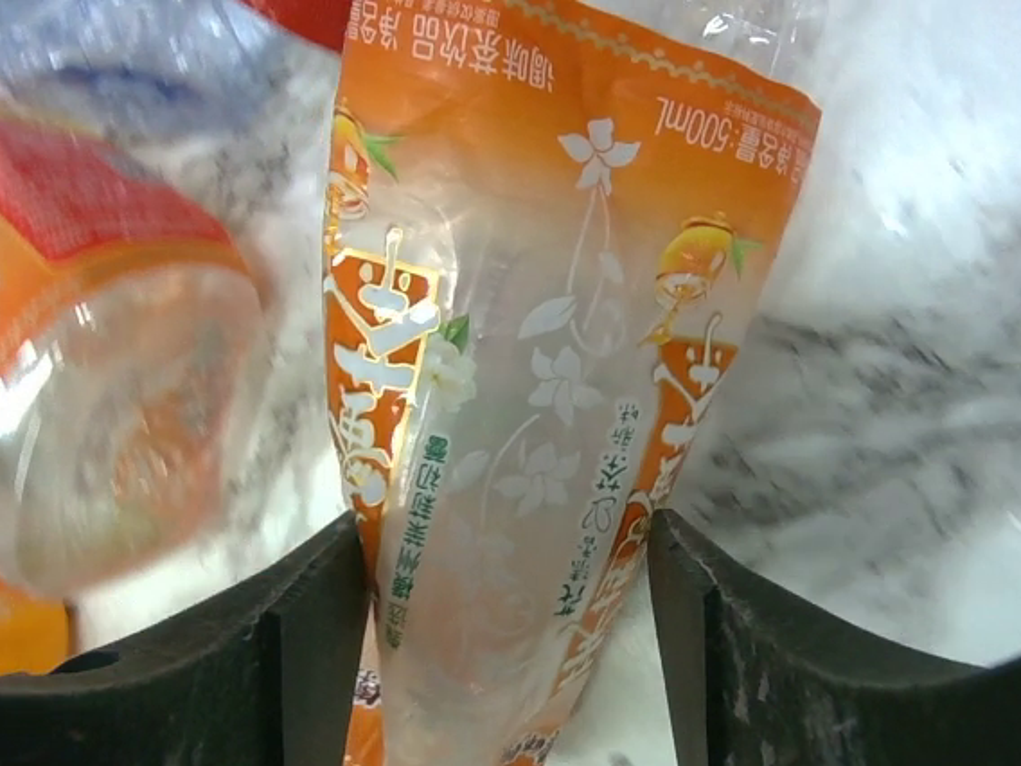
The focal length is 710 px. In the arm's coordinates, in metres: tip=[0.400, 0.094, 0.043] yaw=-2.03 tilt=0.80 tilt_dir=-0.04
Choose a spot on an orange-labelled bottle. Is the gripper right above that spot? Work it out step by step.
Orange-labelled bottle: pixel (522, 324)
Where the gripper would land: (517, 529)
Offset right in the picture ≈ 0.015 m
Offset up in the picture ≈ 0.042 m
Picture right, in the arm's axes = (cos(yaw), sin(yaw)) = (cos(-2.03), sin(-2.03)) = (-0.443, -0.896)
Picture up, in the arm's axes = (-sin(yaw), cos(yaw)) = (0.896, -0.443)
Move = offset right * picture right + offset up * picture up = 0.015 * (-0.443, -0.896) + 0.042 * (0.896, -0.443) = (0.031, -0.032) m
Goal = tip + move = (0.400, 0.094) + (0.031, -0.032) = (0.431, 0.062) m
Distance to move = sqrt(0.031^2 + (-0.032)^2) = 0.045 m
Lined up (within 0.02 m)? 0.045 >= 0.02, so no
